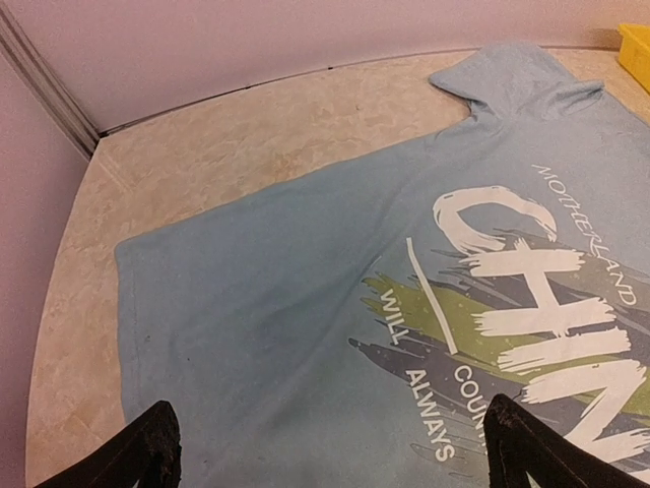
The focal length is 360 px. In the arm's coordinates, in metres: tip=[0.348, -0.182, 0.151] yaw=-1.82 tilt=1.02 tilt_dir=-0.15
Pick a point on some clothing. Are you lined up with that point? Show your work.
Clothing: at (330, 324)
Going straight down, the gripper lands at: (366, 434)
Offset right in the picture ≈ -0.022 m
Offset up in the picture ≈ 0.080 m
Picture right, in the arm's axes = (cos(yaw), sin(yaw)) = (cos(-1.82), sin(-1.82)) = (-0.247, -0.969)
Picture up, in the arm's axes = (-sin(yaw), cos(yaw)) = (0.969, -0.247)
Move = offset right × picture right + offset up × picture up = -0.022 × (-0.247, -0.969) + 0.080 × (0.969, -0.247) = (0.083, 0.002) m
Goal = tip + move = (0.348, -0.182) + (0.083, 0.002) = (0.431, -0.180) m
Length of the move = √(0.083² + 0.002²) = 0.083 m
Lined up (within 0.02 m)? 0.083 ≥ 0.02, so no
